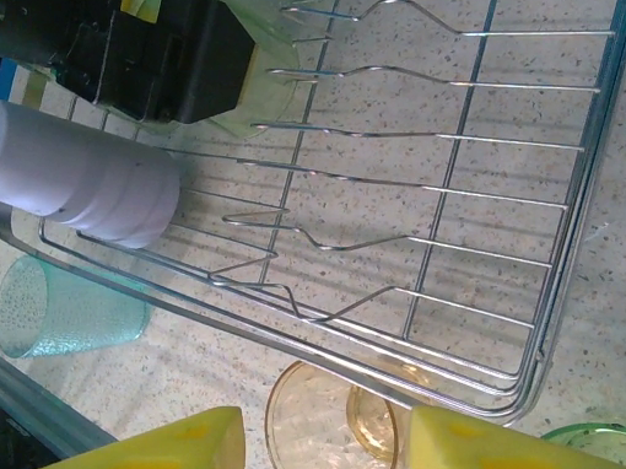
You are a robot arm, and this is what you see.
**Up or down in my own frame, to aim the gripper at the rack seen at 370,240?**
Down

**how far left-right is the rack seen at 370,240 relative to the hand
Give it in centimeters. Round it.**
3 cm to the right

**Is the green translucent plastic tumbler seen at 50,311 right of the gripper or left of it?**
Left

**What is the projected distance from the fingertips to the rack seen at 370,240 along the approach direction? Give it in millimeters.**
220 mm

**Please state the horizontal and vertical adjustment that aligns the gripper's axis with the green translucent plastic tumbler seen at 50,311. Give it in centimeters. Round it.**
19 cm to the left and 11 cm down

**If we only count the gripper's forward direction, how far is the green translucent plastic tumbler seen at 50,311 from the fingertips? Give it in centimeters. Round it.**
21 cm

